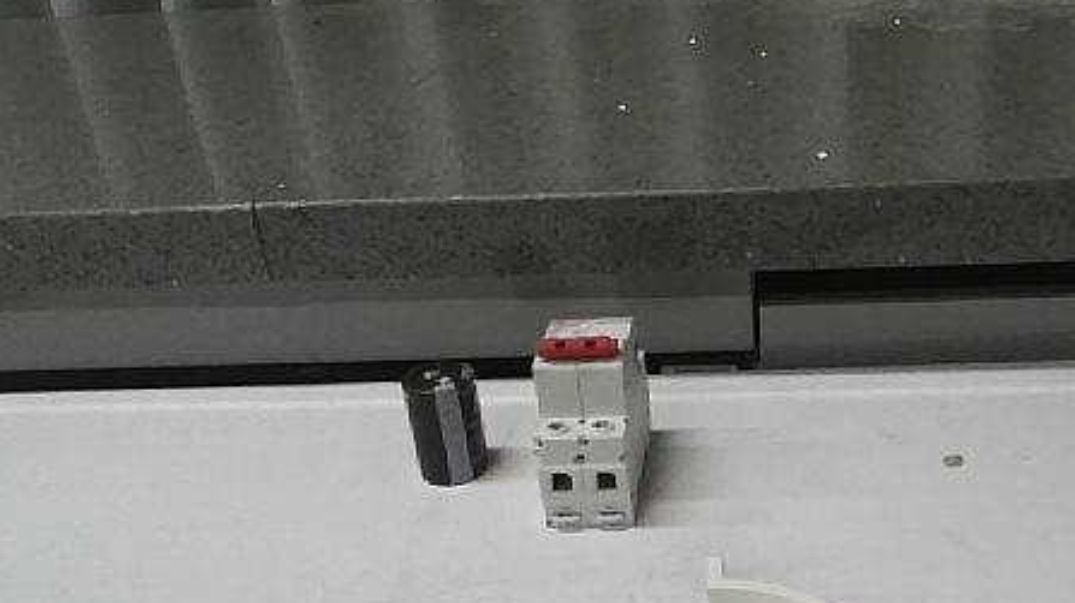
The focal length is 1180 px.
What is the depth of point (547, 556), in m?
0.457
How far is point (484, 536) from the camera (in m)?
0.471
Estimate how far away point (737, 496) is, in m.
0.487
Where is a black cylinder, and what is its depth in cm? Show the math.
Position in the image: (438, 390)
Edge pixels: (434, 364), (459, 481)
Size in the image = sqrt((459 - 434)^2 + (481 - 364)^2) = 120 px
Physical size ≈ 5.1 cm
Depth = focal length * physical size / size in the image = 1180 * 5.1 / 120 = 50.1 cm
